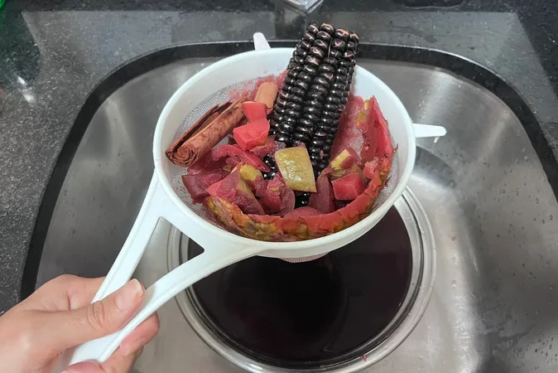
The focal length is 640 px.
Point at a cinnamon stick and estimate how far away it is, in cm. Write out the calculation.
Pixel: (205, 133)
Edges: (172, 162), (246, 99)
Size in pixels = √((246 - 172)² + (162 - 99)²) = 97 px
Real size ≈ 7.0 cm
Distance = focal length · real size / size in pixels = 640 · 7.0 / 97 = 46.2 cm
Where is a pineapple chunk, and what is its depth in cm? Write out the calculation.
Pixel: (295, 168)
Edges: (285, 148), (309, 191)
Size in pixels = √((309 - 285)² + (191 - 148)²) = 49 px
Real size ≈ 3.4 cm
Distance = focal length · real size / size in pixels = 640 · 3.4 / 49 = 44.4 cm
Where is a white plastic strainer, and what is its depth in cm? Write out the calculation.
Pixel: (210, 233)
Edges: (64, 359), (376, 77)
Size in pixels = √((376 - 64)² + (359 - 77)²) = 421 px
Real size ≈ 27.9 cm
Distance = focal length · real size / size in pixels = 640 · 27.9 / 421 = 42.4 cm
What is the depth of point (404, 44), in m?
0.549
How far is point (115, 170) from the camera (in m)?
0.560
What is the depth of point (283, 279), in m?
0.522
